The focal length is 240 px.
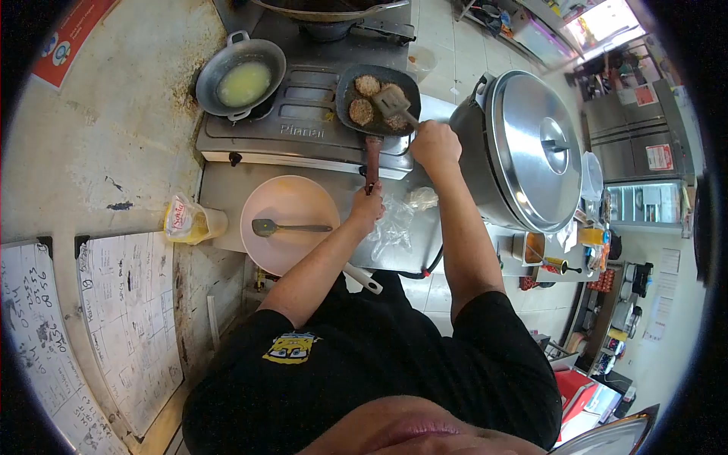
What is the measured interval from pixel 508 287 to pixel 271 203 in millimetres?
1974

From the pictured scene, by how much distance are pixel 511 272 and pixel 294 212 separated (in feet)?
3.13

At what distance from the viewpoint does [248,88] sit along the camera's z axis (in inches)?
21.98

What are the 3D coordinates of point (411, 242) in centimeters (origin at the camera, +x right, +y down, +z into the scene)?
(19.7, 4.6, 80.2)

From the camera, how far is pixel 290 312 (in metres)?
0.42

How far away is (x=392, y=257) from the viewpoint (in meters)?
0.80

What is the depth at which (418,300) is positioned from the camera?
64.09 inches

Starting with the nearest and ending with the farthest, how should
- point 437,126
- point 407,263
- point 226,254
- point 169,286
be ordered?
point 437,126 → point 169,286 → point 407,263 → point 226,254

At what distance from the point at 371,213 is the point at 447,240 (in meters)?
0.20

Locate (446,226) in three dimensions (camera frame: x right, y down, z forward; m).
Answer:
(0.161, -0.006, 0.395)

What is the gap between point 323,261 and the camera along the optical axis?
0.47 metres

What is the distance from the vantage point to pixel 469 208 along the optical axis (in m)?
0.36

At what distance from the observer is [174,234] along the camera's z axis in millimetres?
487

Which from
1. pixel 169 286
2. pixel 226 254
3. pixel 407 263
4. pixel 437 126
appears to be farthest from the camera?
pixel 226 254

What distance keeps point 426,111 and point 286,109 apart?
22.02 inches

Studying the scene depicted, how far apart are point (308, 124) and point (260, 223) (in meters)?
0.35

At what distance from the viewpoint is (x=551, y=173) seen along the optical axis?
0.43m

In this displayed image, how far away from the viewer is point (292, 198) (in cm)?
73.7

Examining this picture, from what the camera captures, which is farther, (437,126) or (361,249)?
(361,249)

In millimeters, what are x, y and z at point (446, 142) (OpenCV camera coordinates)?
(165, -158, 381)

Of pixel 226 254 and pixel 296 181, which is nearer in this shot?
pixel 296 181

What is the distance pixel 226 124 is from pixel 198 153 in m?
0.15
